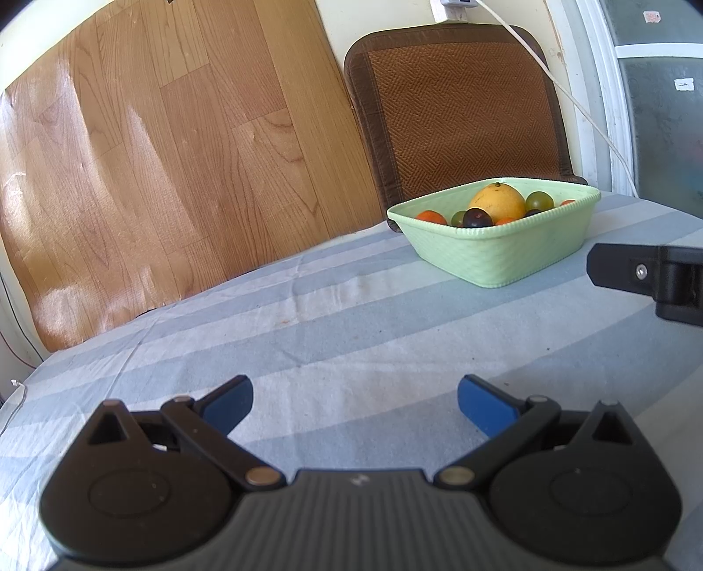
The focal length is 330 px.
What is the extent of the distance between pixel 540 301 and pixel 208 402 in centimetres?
21.1

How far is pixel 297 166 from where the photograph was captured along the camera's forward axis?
1.474ft

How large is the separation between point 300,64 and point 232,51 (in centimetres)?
10.8

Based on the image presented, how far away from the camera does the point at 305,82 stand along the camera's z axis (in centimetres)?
39.2

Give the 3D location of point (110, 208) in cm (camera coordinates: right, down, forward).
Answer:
(-41.9, -15.6, 41.2)

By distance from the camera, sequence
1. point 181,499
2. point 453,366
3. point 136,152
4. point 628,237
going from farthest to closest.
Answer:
point 136,152
point 628,237
point 453,366
point 181,499

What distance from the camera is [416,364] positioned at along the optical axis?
7.49 inches

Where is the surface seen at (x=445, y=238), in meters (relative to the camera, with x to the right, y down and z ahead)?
(0.064, -0.047, 0.236)

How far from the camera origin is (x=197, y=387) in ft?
0.74

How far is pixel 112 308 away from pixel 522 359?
619 mm

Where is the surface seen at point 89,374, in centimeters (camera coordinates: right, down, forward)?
(-34.1, 9.3, 29.8)

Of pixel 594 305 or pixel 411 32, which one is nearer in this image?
pixel 594 305

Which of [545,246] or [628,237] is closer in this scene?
[545,246]

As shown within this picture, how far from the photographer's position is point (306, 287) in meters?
0.35

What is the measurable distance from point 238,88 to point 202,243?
24.8 centimetres

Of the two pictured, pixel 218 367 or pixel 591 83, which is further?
pixel 591 83

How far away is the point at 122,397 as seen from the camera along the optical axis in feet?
0.77

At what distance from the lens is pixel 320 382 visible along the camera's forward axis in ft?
0.65

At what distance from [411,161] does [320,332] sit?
331 mm

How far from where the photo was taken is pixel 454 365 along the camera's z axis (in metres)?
0.18

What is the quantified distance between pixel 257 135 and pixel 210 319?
27.6cm

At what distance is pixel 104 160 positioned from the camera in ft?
1.23

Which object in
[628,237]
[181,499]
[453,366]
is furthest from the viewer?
[628,237]
